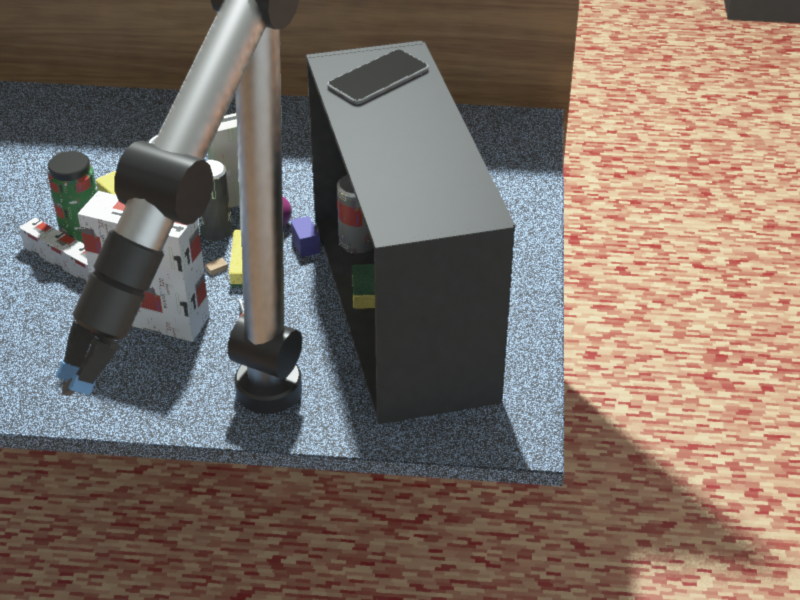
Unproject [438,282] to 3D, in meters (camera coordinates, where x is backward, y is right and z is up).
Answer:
(-1.781, 0.051, 0.023)

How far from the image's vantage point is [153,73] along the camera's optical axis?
259.0 cm

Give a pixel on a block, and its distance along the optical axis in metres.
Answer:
(305, 236), 2.199 metres

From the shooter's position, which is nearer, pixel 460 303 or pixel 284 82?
pixel 460 303

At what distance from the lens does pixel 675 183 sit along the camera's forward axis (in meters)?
3.541

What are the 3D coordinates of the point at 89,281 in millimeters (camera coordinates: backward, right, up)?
(-1467, -340, 20)

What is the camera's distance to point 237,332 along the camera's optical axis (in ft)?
6.222

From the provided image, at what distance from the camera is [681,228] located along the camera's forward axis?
3395 mm

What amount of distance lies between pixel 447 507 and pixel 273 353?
937 millimetres

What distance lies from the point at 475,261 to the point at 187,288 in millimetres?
476

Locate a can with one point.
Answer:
(217, 208)

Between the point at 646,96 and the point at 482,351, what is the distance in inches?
85.33

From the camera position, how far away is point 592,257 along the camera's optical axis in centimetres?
330.7

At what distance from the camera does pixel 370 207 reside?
1.782 metres

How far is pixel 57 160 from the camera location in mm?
2168

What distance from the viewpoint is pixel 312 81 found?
6.891 ft

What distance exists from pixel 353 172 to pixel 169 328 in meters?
0.425

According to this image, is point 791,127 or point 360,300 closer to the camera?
point 360,300
